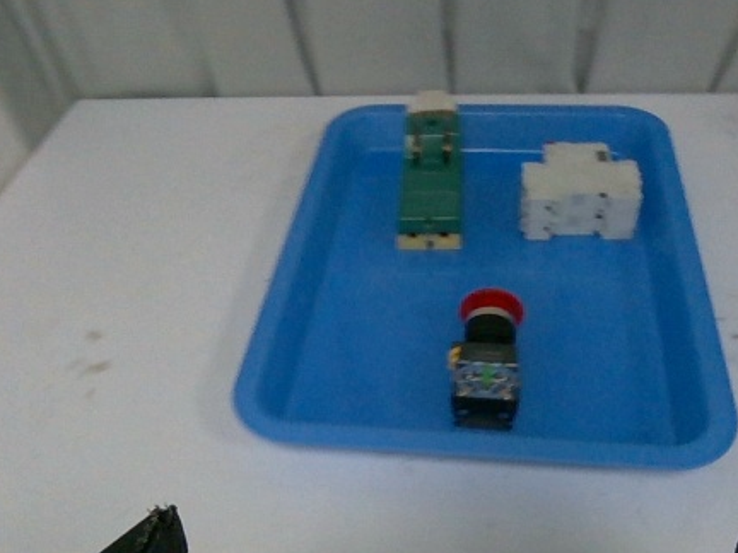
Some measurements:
Given the green-topped switch block at (431, 193) and the blue tray at (303, 383), which one is farther from the end-effector's fingertips?
[A] the blue tray
[B] the green-topped switch block
-> B
Which item is farther from the fingertips of the robot's gripper, the white block at (579, 197) or the button?
[A] the button
[B] the white block
-> B
